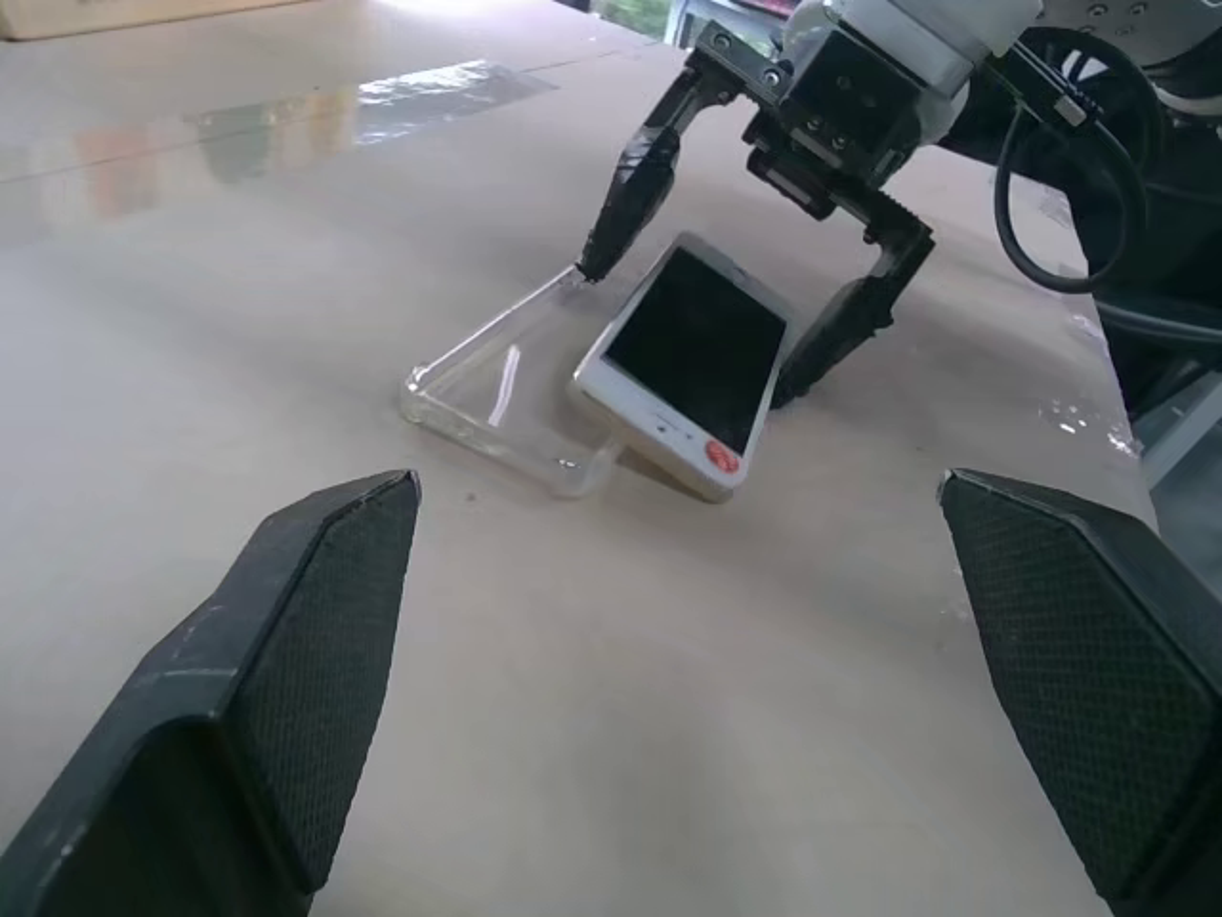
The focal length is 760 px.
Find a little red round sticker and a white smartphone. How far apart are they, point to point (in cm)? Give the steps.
Little red round sticker: pixel (715, 449), depth ≈ 20.5 cm
White smartphone: pixel (680, 373), depth ≈ 22.1 cm
Difference across the image ≈ 2.4 cm
Depth difference = 22.1 - 20.5 = 1.6 cm
Straight-line distance = sqrt(difference across the image^2 + depth difference^2) = sqrt(2.4^2 + 1.6^2) = 2.9 cm
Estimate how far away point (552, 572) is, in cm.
16.3
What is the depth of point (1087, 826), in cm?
7.0
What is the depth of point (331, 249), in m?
0.24
